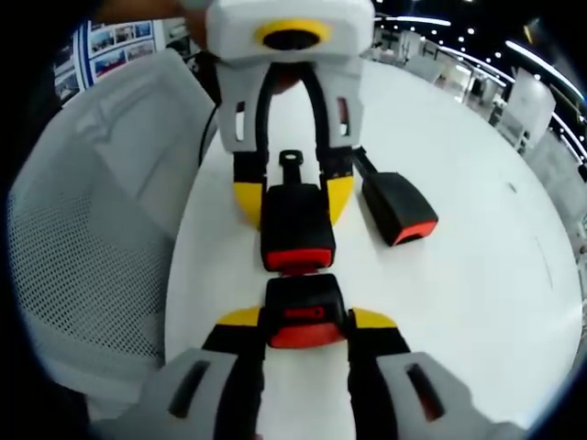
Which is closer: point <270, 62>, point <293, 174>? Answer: Point <270, 62>.
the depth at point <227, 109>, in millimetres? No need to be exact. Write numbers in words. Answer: One hundred millimetres.
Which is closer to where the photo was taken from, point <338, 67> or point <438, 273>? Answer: Point <338, 67>.
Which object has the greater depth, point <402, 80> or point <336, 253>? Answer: Point <402, 80>.
